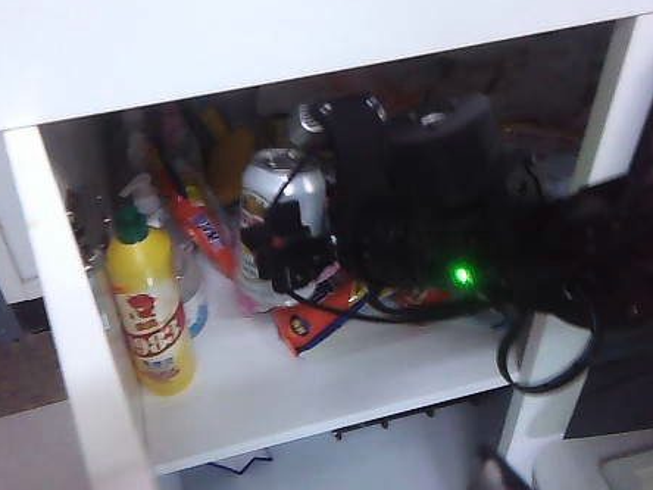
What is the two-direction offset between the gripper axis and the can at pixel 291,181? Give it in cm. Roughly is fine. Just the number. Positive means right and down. 2, 14
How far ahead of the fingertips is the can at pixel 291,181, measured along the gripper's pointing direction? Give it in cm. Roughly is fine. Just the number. 33
